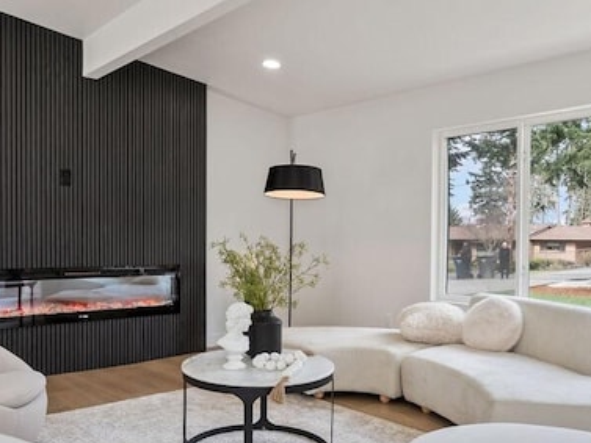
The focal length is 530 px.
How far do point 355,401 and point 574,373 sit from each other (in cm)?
143

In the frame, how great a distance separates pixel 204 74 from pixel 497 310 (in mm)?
3432

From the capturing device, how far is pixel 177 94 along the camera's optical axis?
17.4 feet

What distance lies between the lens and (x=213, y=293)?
564cm

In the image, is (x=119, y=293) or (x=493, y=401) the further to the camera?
(x=119, y=293)

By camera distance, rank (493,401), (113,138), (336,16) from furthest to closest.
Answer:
(113,138) > (336,16) > (493,401)

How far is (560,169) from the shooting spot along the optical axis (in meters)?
4.51

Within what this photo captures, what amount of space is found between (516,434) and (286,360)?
1208 mm

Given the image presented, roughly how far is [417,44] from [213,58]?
1788 mm

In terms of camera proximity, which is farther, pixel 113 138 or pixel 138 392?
pixel 113 138

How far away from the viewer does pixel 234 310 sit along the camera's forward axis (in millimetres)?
2768

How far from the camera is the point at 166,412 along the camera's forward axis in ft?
11.3

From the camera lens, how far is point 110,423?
10.5 ft

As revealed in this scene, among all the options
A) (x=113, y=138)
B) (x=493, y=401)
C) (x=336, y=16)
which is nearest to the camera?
(x=493, y=401)

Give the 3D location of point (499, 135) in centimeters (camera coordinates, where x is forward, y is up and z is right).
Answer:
(489, 77, 182)

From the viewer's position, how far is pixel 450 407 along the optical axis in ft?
10.8

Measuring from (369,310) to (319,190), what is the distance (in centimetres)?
161

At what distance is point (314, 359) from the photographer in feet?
9.95

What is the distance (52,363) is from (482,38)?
4.26m

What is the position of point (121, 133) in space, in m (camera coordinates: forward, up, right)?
(4.84, 0.80, -1.59)

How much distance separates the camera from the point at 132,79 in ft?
16.2

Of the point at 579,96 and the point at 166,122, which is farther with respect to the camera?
the point at 166,122

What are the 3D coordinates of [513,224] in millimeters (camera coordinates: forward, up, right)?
(4751, -30, 1900)
